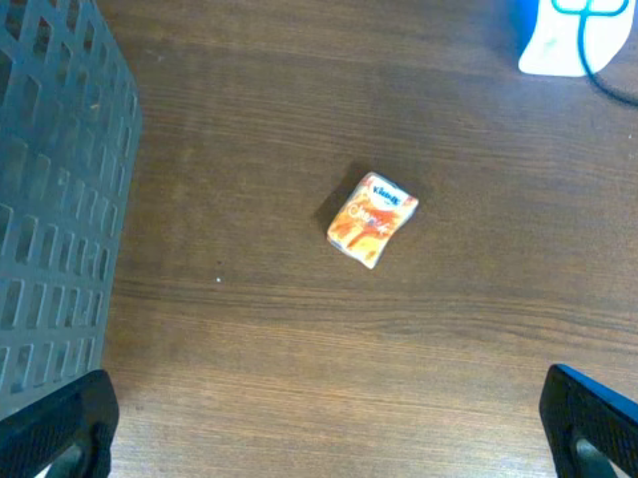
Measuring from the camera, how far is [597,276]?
1.342 ft

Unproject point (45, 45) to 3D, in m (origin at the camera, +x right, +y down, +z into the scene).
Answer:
(-0.159, -0.113, 0.255)

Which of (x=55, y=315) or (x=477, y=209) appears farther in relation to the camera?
(x=477, y=209)

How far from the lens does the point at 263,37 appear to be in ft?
1.518

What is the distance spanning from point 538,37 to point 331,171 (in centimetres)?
23.8

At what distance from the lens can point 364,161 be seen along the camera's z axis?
0.434 m

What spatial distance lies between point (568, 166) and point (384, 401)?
0.299 m

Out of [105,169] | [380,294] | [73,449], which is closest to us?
[73,449]

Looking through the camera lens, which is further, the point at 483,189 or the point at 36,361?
the point at 483,189

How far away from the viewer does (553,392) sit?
9.0 cm

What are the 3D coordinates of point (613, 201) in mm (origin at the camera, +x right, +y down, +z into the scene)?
(298, -38, 425)

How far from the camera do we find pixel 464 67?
0.455 meters

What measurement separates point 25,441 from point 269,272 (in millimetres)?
342

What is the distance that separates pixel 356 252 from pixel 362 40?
0.781 ft

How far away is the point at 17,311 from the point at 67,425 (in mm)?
219

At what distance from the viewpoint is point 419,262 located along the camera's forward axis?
0.413 metres

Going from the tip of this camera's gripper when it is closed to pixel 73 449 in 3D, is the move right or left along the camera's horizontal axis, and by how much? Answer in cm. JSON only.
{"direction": "left", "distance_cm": 4.9}

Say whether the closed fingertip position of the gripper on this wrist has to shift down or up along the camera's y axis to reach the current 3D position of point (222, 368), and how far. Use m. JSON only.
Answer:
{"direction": "down", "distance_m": 0.084}

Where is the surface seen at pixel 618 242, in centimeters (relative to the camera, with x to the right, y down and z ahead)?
(29.8, 0.3, 41.6)

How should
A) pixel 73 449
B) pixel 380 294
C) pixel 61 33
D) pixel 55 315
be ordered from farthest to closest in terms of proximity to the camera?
1. pixel 380 294
2. pixel 55 315
3. pixel 61 33
4. pixel 73 449

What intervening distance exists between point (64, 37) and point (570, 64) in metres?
0.451

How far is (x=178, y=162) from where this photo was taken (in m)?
0.434

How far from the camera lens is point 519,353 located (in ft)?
1.295

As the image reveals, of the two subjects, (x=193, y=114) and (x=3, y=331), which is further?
(x=193, y=114)

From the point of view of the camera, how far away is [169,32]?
1.523ft

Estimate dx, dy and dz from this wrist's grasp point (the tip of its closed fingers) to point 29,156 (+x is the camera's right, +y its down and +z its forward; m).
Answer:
(-0.168, -0.082, 0.156)

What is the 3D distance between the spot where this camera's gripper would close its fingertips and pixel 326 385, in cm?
31.1
